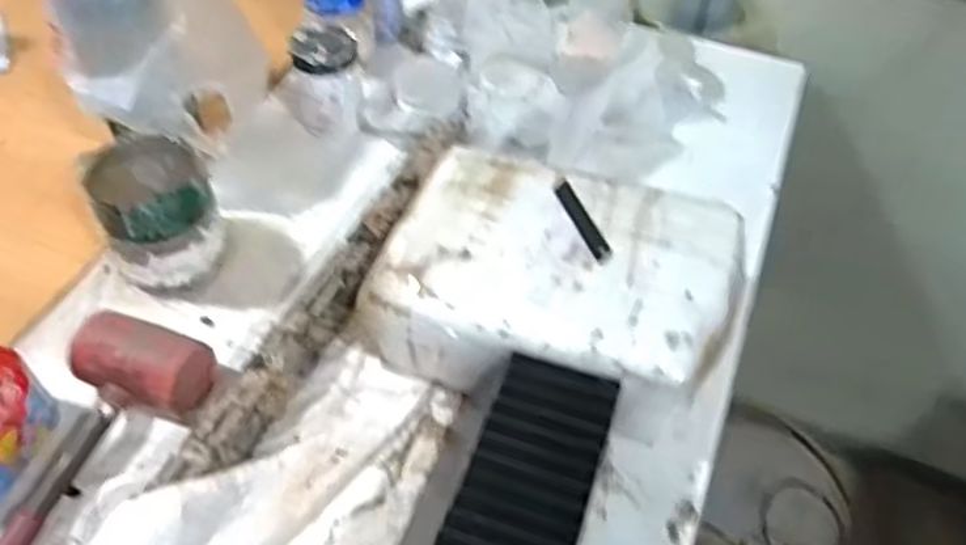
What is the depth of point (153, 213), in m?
0.69
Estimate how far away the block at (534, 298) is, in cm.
69.7
